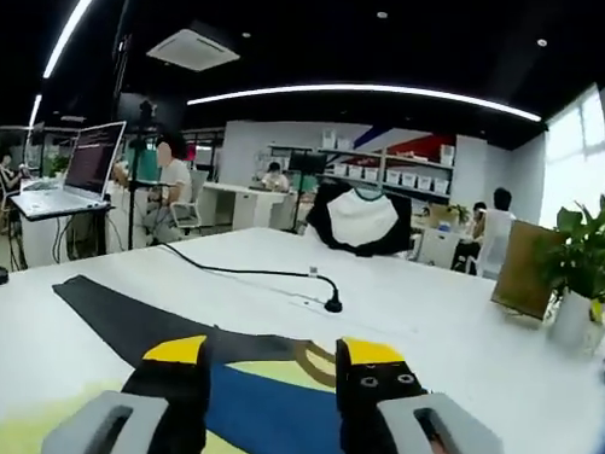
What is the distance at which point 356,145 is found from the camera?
5211 millimetres

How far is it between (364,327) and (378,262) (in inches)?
19.16

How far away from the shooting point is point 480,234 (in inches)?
90.40

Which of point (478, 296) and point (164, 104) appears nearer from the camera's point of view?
point (478, 296)

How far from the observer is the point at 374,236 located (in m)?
1.048

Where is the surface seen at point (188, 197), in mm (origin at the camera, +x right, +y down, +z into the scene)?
(-1049, -277, 2192)

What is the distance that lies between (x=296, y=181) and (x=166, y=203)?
2.428 meters

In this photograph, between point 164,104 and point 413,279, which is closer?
point 413,279

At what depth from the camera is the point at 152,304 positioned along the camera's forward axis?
36.7 centimetres

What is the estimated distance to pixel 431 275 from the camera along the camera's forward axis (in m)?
0.801

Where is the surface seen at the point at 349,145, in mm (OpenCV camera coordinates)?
(1042, -1748, 5257)

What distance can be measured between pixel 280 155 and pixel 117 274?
5743mm

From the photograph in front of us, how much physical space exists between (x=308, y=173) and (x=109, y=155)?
3.458 m

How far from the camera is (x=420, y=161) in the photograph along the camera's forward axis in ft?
14.650

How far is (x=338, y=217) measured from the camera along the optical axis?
3.685 feet

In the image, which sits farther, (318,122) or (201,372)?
(318,122)

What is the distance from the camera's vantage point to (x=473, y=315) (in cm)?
50.0

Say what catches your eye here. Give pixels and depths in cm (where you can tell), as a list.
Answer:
- blue garment (277,419): 20.3 cm
- yellow template (16,446)
- long sleeve (124,316): 30.6 cm
- brown box (524,268)
- potted plant (589,262)
- plug (333,302): 48.0 cm
